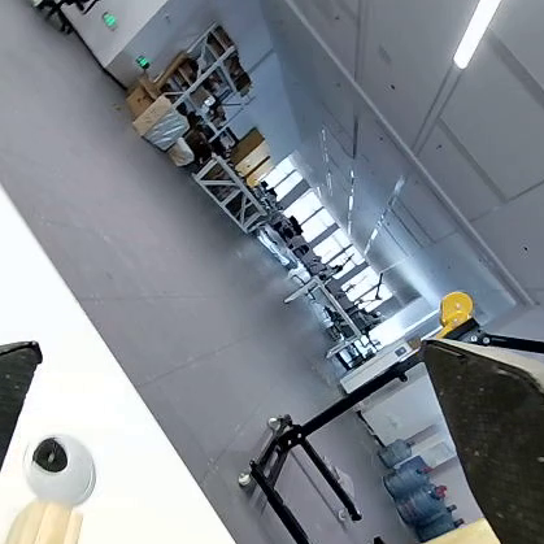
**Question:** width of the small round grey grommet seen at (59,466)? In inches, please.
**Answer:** About 2.1 in

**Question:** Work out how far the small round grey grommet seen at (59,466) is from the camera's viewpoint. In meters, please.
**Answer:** About 0.291 m

